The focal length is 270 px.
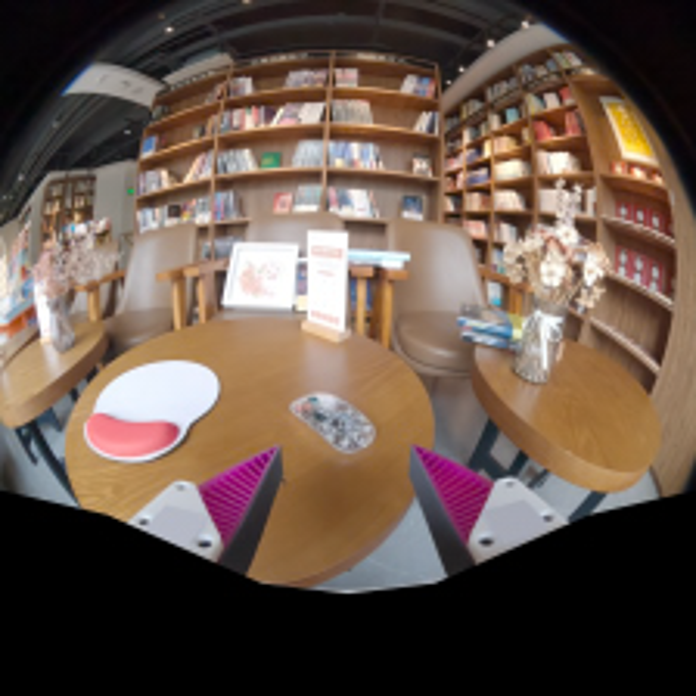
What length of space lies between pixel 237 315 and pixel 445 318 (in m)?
0.830

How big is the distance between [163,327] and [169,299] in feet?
1.020

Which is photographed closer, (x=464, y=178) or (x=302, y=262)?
(x=302, y=262)

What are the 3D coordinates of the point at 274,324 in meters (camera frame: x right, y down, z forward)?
(-0.176, -0.053, 0.637)

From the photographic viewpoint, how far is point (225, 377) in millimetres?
414

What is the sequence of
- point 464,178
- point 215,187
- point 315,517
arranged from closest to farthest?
point 315,517 < point 215,187 < point 464,178

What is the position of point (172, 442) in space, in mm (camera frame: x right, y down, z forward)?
(-211, 116, 261)

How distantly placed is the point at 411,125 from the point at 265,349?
2406 millimetres

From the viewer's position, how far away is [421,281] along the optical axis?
1.147 m

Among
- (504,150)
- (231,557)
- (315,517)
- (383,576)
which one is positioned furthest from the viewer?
(504,150)

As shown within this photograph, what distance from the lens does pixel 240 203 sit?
6.386 feet

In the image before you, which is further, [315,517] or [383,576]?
[383,576]

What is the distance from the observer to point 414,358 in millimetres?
857

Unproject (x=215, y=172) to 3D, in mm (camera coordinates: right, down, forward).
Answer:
(-1038, -1369, 1612)

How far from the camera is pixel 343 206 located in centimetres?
183.0

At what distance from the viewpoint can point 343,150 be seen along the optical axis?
5.302 feet

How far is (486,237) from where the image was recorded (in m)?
2.764

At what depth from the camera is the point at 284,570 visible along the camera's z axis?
156 mm

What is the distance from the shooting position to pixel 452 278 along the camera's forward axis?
1.165m

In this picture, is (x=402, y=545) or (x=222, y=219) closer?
(x=402, y=545)

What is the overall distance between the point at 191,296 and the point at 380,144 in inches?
75.74

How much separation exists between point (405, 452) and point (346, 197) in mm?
1944

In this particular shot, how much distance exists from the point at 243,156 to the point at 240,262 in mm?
1248
